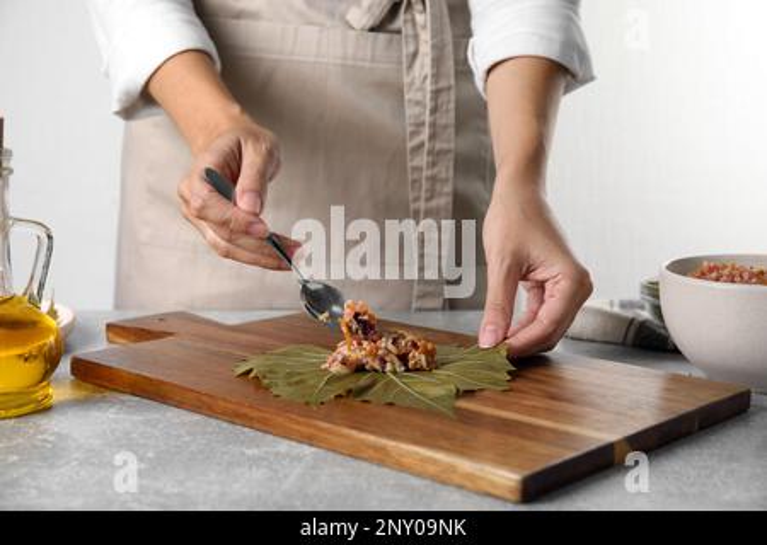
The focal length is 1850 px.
Input: What length does the grape leaf at x=379, y=385 have in millimeters? Leave out the unit.
Output: 165
Input: Please determine how far apart the grape leaf at x=379, y=385 and the metal spoon at x=311, y=288 are. Answer in millimeters. Leave out the unit.
Output: 209
Input: Need the farther of the metal spoon at x=311, y=288 and the grape leaf at x=379, y=385 from the camera.
Output: metal spoon
Input: Please estimate the real-world length of the metal spoon at x=311, y=288, taking its longest visible dimension. Answer in millimeters. Leave out the unit.
Output: 140
